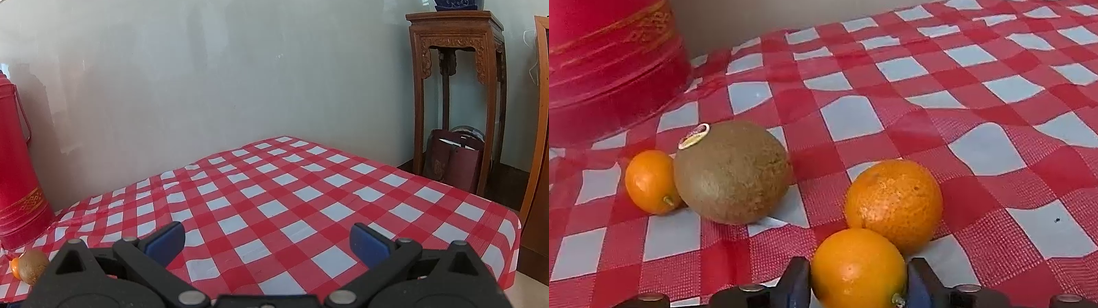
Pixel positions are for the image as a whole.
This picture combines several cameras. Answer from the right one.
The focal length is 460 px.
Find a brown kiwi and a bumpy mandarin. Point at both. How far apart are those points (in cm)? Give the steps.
Brown kiwi: at (732, 173), depth: about 19.3 cm
Bumpy mandarin: at (894, 204), depth: about 16.9 cm
Offset across the image: about 6.8 cm
Depth offset = 19.3 - 16.9 = 2.4 cm
Distance = sqrt(offset across the image^2 + depth offset^2) = sqrt(6.8^2 + 2.4^2) = 7.2 cm
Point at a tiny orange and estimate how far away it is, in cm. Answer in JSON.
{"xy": [651, 181], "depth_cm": 21.1}
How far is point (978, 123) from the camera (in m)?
0.256
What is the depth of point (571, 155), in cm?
29.0
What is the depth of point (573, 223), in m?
0.226
